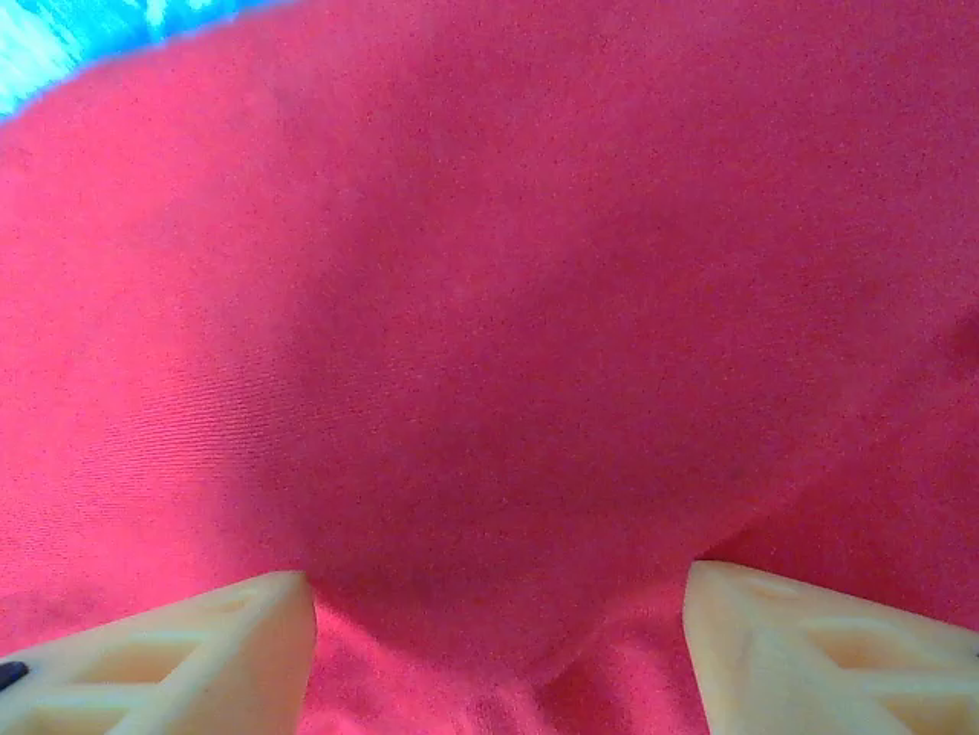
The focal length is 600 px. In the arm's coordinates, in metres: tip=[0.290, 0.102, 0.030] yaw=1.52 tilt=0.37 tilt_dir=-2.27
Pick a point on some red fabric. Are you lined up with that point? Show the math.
Red fabric: pixel (481, 314)
Spot straight below the gripper: (504, 581)
Gap right in the picture: about -0.004 m
Gap up in the picture: about 0.043 m
Picture right, in the arm's axes = (cos(yaw), sin(yaw)) = (cos(1.52), sin(1.52)) = (0.051, 0.999)
Picture up, in the arm's axes = (-sin(yaw), cos(yaw)) = (-0.999, 0.051)
Move = gap right * picture right + gap up * picture up = -0.004 * (0.051, 0.999) + 0.043 * (-0.999, 0.051) = (-0.043, -0.002) m
New position = tip + move = (0.290, 0.102) + (-0.043, -0.002) = (0.247, 0.100) m
Length of the move = sqrt((-0.043)^2 + (-0.002)^2) = 0.043 m
Lined up (within 0.02 m)? 0.043 >= 0.02, so no
